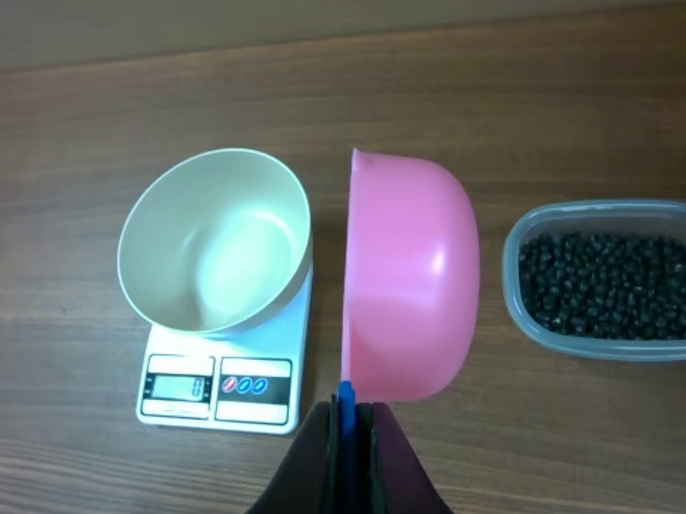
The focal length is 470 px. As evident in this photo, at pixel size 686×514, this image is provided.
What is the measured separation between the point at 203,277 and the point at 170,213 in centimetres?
6.7

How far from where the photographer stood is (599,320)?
0.346 meters

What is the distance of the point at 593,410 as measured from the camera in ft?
1.191

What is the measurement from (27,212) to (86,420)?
11.17 inches

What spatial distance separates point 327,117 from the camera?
0.537 m

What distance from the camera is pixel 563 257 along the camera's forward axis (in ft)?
1.204

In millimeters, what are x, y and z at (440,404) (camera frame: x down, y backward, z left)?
(125, -388, -83)

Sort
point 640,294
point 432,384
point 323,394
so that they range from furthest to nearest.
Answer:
point 323,394
point 640,294
point 432,384

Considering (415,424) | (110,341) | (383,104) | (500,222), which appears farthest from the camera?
(383,104)

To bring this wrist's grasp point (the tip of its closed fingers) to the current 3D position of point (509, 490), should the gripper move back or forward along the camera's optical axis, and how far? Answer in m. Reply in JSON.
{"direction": "forward", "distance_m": 0.259}

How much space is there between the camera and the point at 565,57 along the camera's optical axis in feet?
1.653

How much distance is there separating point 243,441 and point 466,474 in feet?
0.627

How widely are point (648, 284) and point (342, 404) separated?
1.128 feet

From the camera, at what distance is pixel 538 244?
1.234ft

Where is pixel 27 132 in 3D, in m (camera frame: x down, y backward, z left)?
(-0.170, -0.633, 0.427)

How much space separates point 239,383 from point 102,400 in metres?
0.151

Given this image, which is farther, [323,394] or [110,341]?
[110,341]

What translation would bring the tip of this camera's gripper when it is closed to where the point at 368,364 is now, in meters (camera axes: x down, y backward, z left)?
(-0.012, -0.003, -0.003)

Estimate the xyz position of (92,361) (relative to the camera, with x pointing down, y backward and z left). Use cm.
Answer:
(10.6, -47.1, 25.3)

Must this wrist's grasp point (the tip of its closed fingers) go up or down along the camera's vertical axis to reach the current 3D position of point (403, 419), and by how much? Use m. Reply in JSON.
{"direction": "down", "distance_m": 0.102}

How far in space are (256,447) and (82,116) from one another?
1.634ft

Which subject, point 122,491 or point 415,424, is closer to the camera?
point 415,424

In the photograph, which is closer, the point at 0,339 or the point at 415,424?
the point at 415,424

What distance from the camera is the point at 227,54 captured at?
613mm

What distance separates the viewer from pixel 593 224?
0.365 meters

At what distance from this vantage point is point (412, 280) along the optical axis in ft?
0.308

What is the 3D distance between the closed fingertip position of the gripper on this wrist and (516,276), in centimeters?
28.7
